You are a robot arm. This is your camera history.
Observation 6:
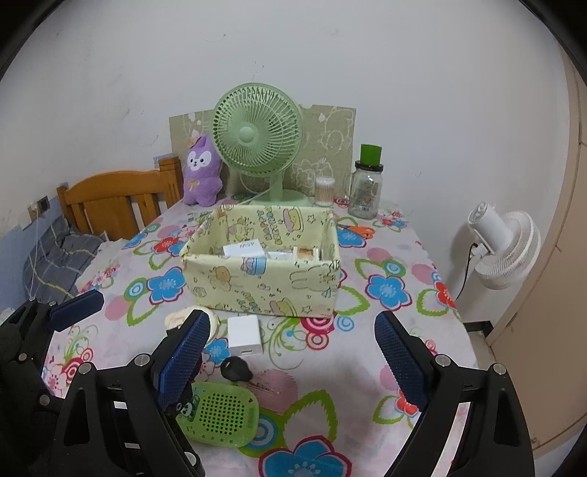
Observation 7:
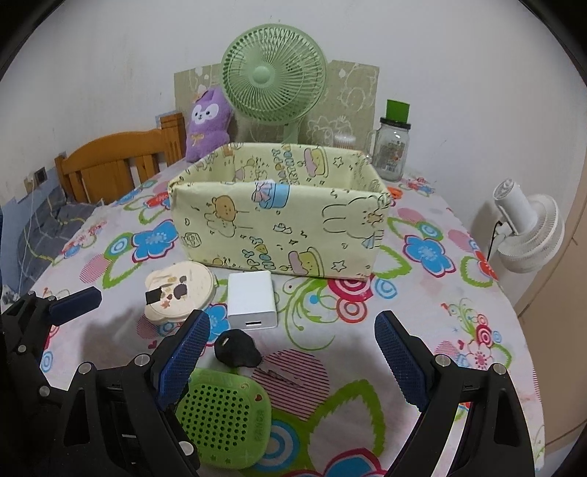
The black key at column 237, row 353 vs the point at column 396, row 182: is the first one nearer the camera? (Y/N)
Y.

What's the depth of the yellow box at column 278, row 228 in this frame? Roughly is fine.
187 mm.

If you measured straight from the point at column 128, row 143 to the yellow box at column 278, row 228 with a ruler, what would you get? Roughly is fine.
794 mm.

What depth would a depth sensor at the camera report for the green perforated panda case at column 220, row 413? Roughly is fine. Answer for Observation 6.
179 mm.

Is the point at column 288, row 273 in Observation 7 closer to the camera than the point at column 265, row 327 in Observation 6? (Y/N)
Y.

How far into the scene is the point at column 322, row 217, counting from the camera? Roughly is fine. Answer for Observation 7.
176 mm.

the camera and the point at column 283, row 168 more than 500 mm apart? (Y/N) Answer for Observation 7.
N.

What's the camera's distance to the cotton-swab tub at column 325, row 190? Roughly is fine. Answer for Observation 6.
600 mm.

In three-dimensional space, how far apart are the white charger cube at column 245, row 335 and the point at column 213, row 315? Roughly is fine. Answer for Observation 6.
68 mm.

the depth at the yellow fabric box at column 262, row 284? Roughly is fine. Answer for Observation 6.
262 mm.

